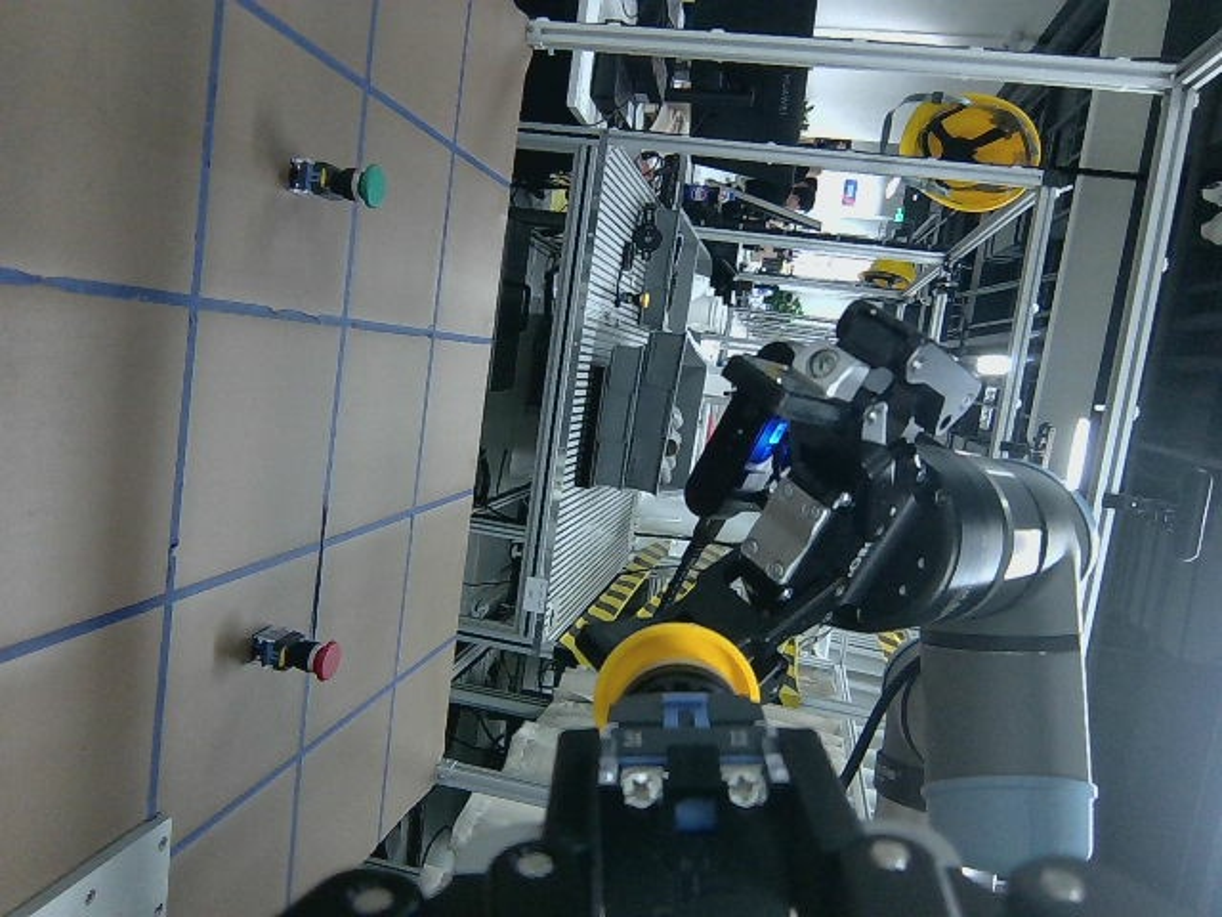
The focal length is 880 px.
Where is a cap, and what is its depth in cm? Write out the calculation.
Position in the image: (674, 669)
Endpoints: (595, 682), (744, 657)
Span in the image = √((744 - 595)² + (682 - 657)²) = 151 px
True span ≈ 3.4 cm
Distance from the camera = focal length × true span / span in the image = 880 × 3.4 / 151 = 19.8 cm
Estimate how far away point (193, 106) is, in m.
0.657
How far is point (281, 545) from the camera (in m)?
0.875
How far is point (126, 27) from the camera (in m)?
0.583
